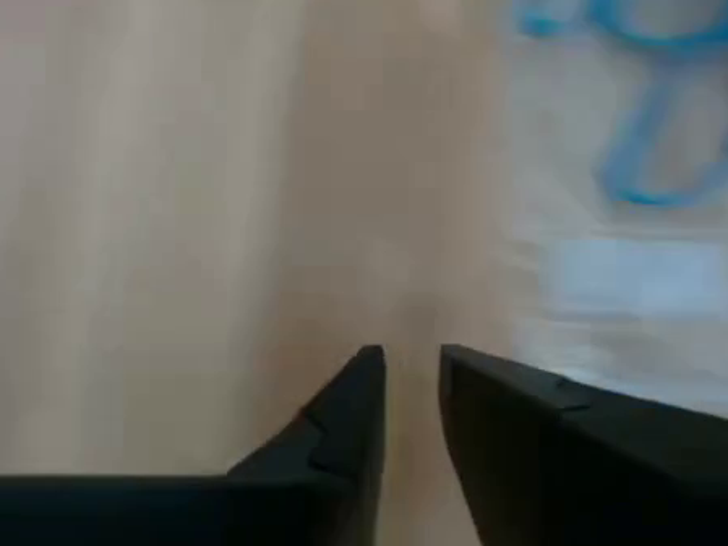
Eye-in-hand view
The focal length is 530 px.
Input: Is the point at <553, 460> nearer to the point the photo was taken from than the point at <414, 238>? Answer yes or no.
Output: yes
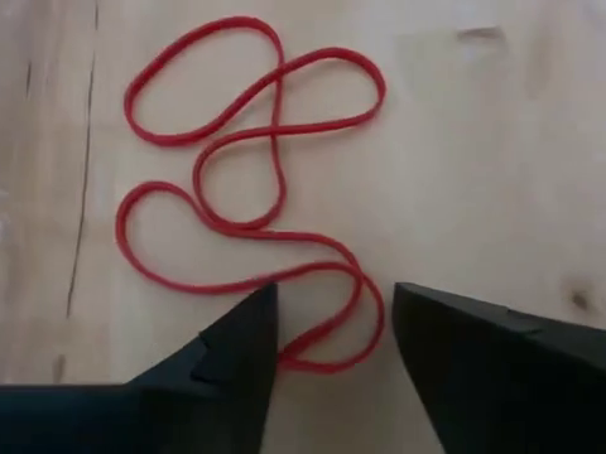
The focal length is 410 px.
Input: Is the point at <296, 426> nearer to the point the photo was taken from than the point at <578, 92>? Answer yes or no.
Output: yes
